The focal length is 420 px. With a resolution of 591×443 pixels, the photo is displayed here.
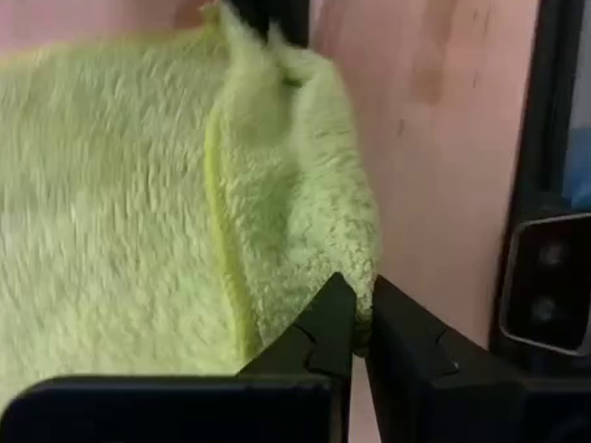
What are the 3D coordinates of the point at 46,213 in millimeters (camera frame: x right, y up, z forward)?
(-80, 3, 141)

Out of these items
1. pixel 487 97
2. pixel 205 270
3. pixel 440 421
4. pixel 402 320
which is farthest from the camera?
pixel 487 97

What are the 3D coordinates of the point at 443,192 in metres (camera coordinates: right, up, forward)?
(0.058, 0.011, 0.159)

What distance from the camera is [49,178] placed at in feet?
0.468

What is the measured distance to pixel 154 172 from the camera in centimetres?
13.9

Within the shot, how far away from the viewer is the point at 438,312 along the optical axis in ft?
0.504

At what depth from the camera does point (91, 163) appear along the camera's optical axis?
142 millimetres

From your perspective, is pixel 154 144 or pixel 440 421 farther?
pixel 154 144

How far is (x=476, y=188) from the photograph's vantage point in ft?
0.523

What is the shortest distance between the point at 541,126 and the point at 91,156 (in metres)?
0.168

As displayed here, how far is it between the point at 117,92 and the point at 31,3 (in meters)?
0.060

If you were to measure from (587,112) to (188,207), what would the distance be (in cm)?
16.2

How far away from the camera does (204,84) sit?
0.142m

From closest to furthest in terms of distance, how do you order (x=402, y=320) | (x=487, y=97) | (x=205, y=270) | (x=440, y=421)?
(x=440, y=421), (x=402, y=320), (x=205, y=270), (x=487, y=97)

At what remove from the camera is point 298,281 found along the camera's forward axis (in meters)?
0.105

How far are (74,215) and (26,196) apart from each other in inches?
0.69

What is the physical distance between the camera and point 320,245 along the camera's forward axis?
101mm

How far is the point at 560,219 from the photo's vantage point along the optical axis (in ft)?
0.434

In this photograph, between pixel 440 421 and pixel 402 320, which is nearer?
pixel 440 421

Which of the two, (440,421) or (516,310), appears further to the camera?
(516,310)

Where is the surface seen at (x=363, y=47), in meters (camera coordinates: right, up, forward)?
(0.027, 0.070, 0.165)

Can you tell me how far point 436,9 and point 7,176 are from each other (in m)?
0.170

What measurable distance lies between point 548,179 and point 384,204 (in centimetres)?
6.7
